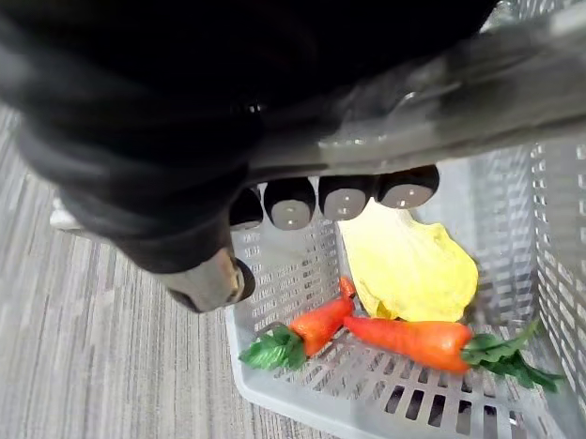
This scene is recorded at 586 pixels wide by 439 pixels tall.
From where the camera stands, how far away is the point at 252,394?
247mm

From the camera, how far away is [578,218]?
0.17 meters

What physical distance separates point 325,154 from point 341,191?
0.072 ft

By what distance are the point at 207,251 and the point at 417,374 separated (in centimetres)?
24.5

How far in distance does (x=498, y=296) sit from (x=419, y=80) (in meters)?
0.32

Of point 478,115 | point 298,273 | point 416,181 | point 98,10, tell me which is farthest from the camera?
point 298,273

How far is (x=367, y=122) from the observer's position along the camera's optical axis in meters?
0.07

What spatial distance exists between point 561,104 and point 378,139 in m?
0.03

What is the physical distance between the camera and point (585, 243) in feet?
0.53

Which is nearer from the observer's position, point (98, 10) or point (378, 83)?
point (98, 10)

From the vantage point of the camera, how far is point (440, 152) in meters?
0.07

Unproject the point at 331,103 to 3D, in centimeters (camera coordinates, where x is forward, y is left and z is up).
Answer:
(6.6, -0.9, 2.7)

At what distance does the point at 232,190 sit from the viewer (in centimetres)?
6.6

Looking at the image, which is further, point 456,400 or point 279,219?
point 456,400

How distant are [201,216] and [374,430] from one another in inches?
8.31

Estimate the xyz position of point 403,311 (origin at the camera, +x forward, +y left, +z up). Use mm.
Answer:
(315, -122, -103)

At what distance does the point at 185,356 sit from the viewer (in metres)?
0.57

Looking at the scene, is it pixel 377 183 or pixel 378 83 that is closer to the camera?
pixel 378 83

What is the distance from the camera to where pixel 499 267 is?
0.29 meters

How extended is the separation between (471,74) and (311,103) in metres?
0.03

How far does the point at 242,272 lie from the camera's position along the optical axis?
11.0cm

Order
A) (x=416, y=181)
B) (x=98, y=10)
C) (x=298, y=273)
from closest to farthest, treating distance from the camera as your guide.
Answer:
1. (x=98, y=10)
2. (x=416, y=181)
3. (x=298, y=273)

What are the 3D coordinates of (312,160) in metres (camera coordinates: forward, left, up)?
(0.072, -0.005, 0.015)
